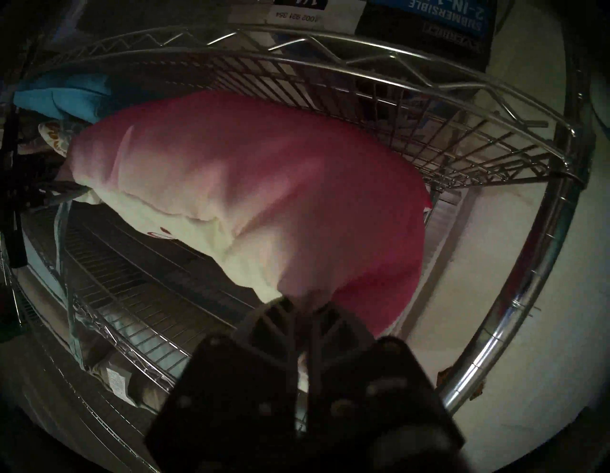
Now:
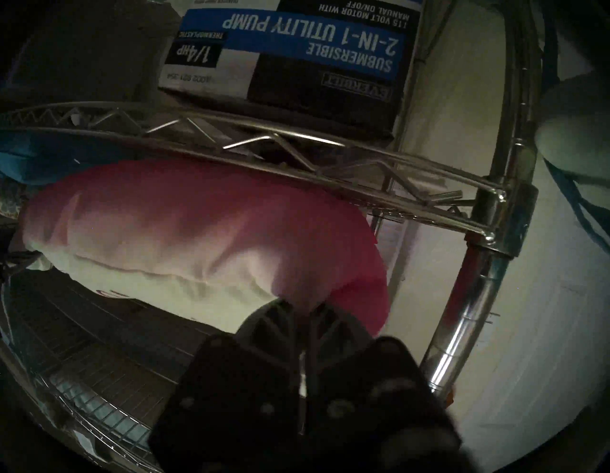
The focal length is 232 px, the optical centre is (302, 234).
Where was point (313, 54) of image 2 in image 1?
[415, 8]
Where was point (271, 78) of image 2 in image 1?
[378, 22]
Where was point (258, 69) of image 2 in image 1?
[365, 13]
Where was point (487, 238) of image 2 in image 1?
[566, 163]
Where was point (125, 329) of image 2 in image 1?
[179, 273]
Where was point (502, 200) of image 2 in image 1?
[575, 135]
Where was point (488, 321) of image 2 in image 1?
[530, 314]
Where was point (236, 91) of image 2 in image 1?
[344, 29]
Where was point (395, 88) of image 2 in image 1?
[484, 44]
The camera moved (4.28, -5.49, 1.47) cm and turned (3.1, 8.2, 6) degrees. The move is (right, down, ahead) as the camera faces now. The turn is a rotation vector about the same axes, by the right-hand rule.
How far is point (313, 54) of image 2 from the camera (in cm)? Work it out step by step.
Match in image 1: (415, 8)
Lens distortion: too large to triangulate
Estimated depth ≈ 15.7 cm
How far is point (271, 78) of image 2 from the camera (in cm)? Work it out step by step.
Match in image 1: (378, 22)
Lens distortion: too large to triangulate
Estimated depth ≈ 16.3 cm
